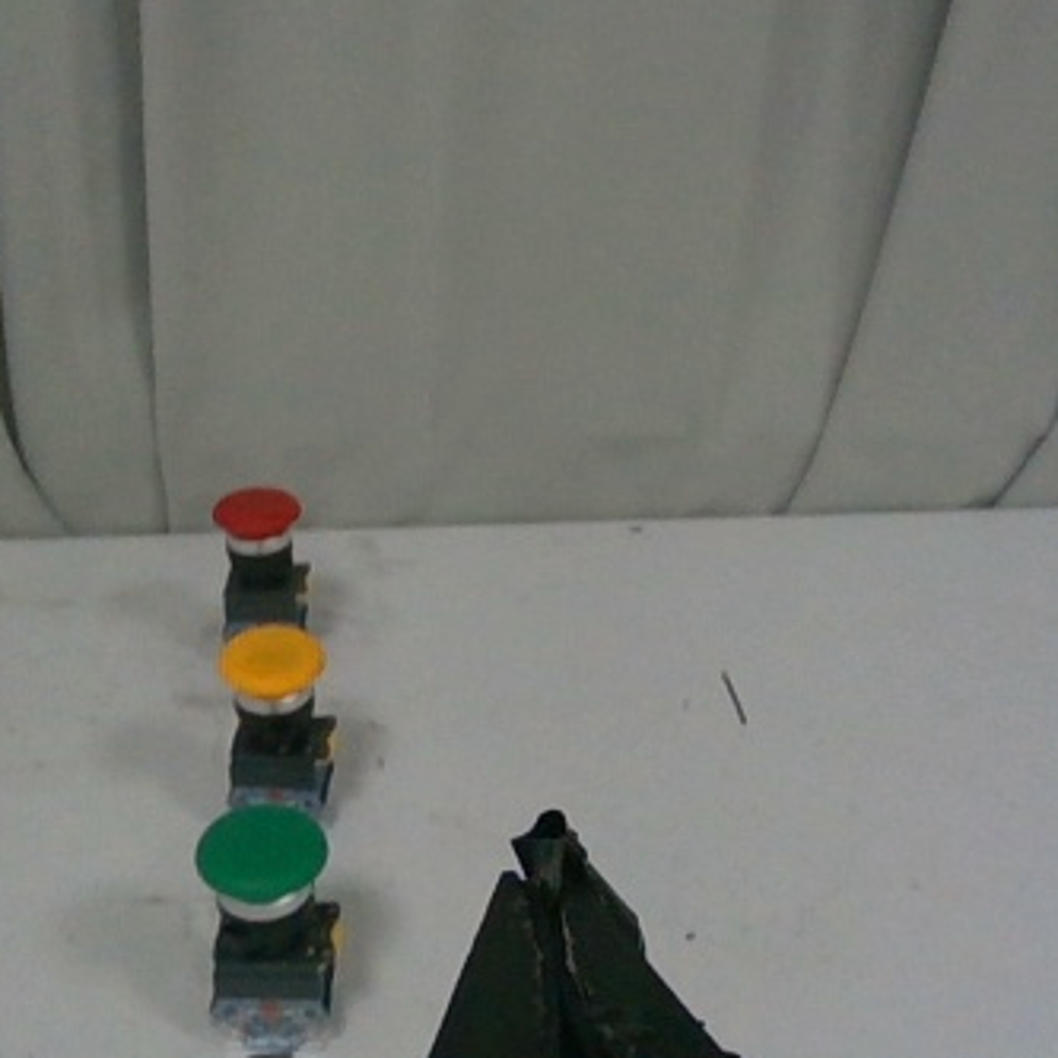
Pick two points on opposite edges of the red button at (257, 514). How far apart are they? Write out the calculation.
Physical size: about 3.6 cm
Opposite edges: (214, 514), (297, 514)
Size in the image = 297 - 214 = 83 px
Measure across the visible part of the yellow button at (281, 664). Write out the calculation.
Physical size: about 3.7 cm
Opposite edges: (220, 664), (325, 664)
Size in the image = 325 - 220 = 105 px
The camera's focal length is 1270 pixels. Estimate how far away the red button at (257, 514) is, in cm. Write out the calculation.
Distance from the camera = focal length * physical size / size in the image = 1270 * 3.6 / 83 = 55.1 cm
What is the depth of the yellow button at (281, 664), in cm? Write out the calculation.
Distance from the camera = focal length * physical size / size in the image = 1270 * 3.7 / 105 = 44.8 cm
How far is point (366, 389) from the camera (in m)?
0.63
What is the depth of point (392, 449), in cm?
64.9
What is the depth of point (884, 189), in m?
0.59
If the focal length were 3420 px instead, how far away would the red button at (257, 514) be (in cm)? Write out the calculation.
Distance from the camera = focal length * physical size / size in the image = 3420 * 3.6 / 83 = 148.3 cm
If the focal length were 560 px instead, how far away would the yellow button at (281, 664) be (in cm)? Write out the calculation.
Distance from the camera = focal length * physical size / size in the image = 560 * 3.7 / 105 = 19.7 cm
